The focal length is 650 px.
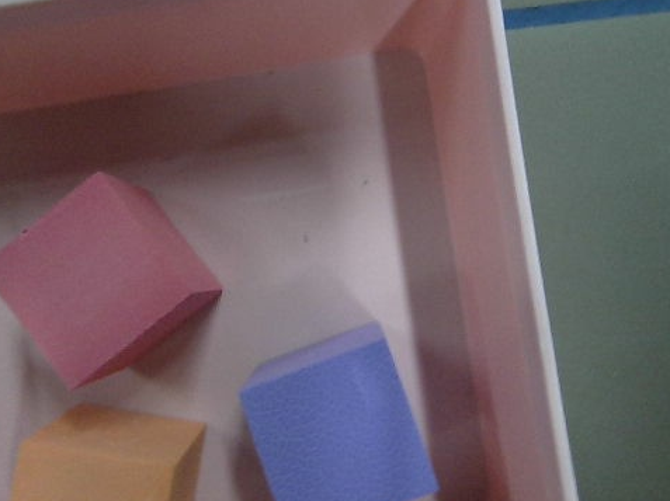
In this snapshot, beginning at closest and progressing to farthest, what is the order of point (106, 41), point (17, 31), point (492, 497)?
point (17, 31)
point (106, 41)
point (492, 497)

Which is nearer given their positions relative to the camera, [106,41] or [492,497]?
[106,41]

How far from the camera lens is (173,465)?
260mm

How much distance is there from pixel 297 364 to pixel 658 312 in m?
0.176

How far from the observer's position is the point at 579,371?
12.39 inches

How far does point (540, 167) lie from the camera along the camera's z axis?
1.034 ft

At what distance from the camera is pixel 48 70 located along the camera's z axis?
0.278 metres

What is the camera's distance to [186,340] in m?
0.317

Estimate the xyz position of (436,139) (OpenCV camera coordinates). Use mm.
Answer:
(49, -54, 315)

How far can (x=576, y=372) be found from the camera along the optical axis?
0.315 meters

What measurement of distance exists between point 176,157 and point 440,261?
0.139 meters

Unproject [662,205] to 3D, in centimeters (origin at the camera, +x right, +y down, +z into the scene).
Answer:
(15.7, -2.2, 31.4)

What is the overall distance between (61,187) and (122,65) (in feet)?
0.242

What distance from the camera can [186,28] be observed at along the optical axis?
25.8 cm

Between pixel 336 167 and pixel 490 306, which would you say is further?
pixel 336 167

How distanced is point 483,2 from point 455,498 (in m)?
0.224

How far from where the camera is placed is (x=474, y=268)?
0.935 ft

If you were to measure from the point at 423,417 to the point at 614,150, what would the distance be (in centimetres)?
15.8

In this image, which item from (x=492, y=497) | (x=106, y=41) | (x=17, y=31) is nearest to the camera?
(x=17, y=31)

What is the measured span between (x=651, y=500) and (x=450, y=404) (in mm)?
104

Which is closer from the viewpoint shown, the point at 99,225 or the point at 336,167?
the point at 99,225

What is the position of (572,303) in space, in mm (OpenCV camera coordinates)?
(114, 25, 315)

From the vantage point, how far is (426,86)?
0.315 m
